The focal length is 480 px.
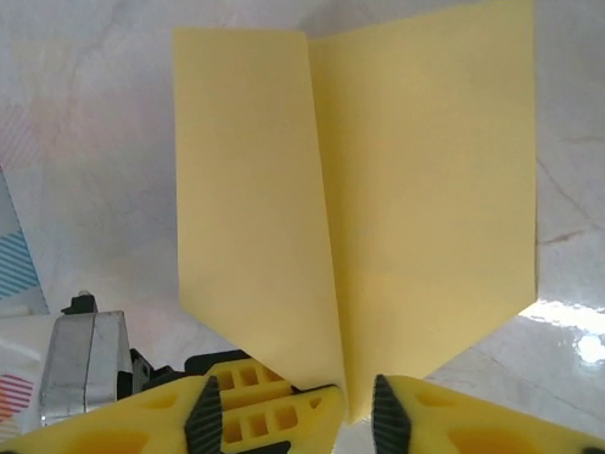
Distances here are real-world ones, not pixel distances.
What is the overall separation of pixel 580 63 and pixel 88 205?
400 millimetres

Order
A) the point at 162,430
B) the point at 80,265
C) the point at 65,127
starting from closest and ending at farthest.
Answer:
the point at 162,430, the point at 65,127, the point at 80,265

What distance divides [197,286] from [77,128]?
287 millimetres

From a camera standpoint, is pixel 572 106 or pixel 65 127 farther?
pixel 65 127

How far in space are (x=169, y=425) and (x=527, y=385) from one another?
0.494ft

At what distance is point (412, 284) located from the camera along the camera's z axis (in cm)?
19.7

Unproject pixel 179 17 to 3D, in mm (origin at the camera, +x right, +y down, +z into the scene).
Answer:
(-66, -112, 250)

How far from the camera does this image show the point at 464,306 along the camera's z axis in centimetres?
18.4

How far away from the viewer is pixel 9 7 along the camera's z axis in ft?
1.364

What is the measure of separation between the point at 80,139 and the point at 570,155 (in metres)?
0.367

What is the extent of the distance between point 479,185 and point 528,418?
4.21 inches

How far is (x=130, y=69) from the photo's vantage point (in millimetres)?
302

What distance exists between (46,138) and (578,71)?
45.1 centimetres

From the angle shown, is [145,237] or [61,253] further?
[61,253]

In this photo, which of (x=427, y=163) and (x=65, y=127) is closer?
(x=427, y=163)

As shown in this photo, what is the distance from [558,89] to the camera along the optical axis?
13.9 centimetres

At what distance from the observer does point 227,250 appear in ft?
0.555

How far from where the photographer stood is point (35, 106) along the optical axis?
441mm

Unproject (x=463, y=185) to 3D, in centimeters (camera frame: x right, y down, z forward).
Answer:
(5.6, -1.5, 16.9)

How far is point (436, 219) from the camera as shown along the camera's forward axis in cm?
18.0

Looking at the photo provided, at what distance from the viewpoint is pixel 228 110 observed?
6.27 inches

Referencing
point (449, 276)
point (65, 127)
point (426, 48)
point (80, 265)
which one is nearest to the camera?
point (426, 48)

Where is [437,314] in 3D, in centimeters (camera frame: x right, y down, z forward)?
(5.4, 3.5, 19.4)
